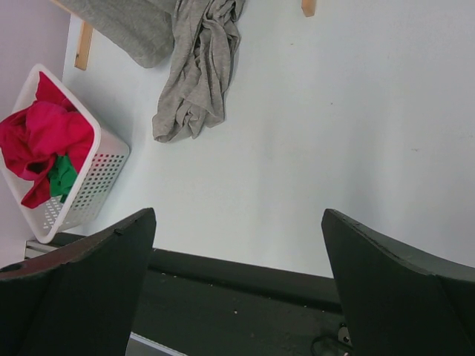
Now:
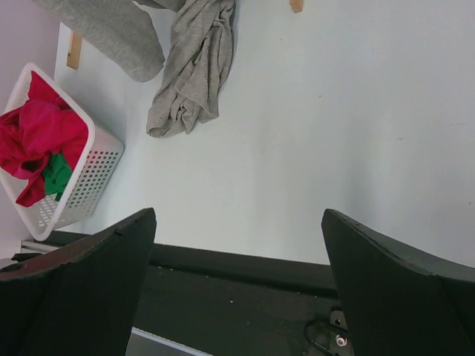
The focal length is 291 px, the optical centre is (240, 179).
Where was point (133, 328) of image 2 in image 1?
[134, 334]
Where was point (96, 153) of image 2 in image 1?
[101, 156]
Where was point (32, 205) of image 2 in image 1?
[37, 207]
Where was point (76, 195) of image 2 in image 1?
[81, 198]
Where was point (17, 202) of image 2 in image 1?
[22, 203]
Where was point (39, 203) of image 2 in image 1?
[44, 205]
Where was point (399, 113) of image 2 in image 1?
[414, 123]
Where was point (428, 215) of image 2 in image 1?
[444, 230]
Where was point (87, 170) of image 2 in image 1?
[92, 173]
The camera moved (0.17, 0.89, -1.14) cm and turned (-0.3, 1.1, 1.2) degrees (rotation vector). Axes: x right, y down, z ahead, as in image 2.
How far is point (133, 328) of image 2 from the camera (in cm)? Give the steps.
Same point in image 1: (134, 334)
Lens distortion: small
Corrected for the turn = (134, 334) rotated by (0.3, -1.1, -1.2) degrees = (131, 335)
Parallax in y = 335 − 328 = 7 px, too small to triangulate
Depth ≈ 54.3 cm
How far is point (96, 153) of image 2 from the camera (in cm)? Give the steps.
Same point in image 1: (101, 156)
Lens distortion: small
Corrected for the turn = (101, 156) rotated by (0.3, -1.1, -1.2) degrees = (94, 157)
Parallax in y = 157 − 153 = 4 px, too small to triangulate
Depth ≈ 53.4 cm
